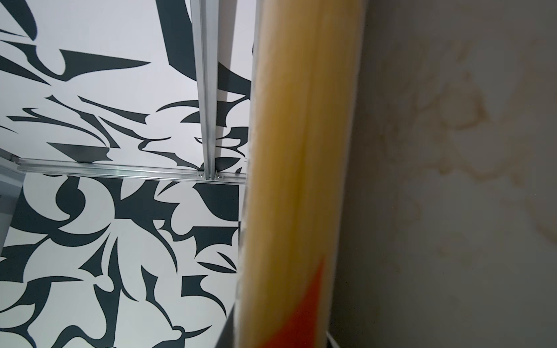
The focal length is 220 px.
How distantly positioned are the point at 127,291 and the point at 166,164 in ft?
1.21

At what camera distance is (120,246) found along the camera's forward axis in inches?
26.84

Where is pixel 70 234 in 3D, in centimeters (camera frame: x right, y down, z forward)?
(-61.2, 16.7, 65.5)

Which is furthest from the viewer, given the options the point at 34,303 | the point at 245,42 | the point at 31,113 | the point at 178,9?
the point at 34,303

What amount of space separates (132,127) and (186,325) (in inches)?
21.95

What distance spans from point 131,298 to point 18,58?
1.971ft

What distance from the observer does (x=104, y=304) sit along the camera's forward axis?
631mm

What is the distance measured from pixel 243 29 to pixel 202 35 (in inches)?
2.47

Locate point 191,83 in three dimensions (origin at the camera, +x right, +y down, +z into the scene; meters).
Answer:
(-0.151, -0.147, 0.394)

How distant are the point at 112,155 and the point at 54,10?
449 millimetres

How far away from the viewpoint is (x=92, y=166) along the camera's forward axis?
2.297 feet

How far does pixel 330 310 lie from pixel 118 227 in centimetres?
82.3

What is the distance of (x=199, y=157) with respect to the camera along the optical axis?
2.246ft

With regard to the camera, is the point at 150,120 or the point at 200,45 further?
the point at 150,120

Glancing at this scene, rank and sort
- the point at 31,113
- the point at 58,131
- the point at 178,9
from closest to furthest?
1. the point at 178,9
2. the point at 31,113
3. the point at 58,131

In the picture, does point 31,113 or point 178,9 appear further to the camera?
point 31,113

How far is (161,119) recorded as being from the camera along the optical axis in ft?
1.60

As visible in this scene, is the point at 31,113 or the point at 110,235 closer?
the point at 31,113

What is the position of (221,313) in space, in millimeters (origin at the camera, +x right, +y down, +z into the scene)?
(-181, 418, 709)

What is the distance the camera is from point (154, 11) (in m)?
0.28

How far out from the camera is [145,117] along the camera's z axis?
47.7 cm

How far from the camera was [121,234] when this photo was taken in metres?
0.69

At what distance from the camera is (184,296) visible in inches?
27.29
